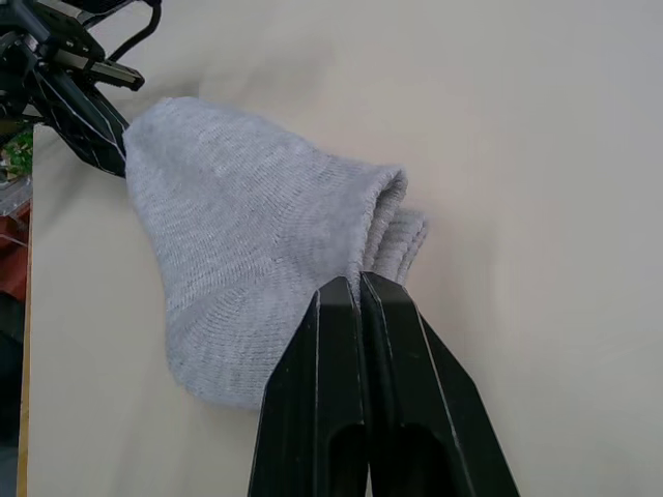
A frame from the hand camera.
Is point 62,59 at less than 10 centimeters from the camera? no
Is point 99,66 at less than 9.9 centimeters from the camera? no
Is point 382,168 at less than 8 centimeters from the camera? no
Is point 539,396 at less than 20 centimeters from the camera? yes
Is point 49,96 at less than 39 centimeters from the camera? yes
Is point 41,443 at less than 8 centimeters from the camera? no
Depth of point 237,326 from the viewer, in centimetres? The camera is 12.2 centimeters from point 237,326.
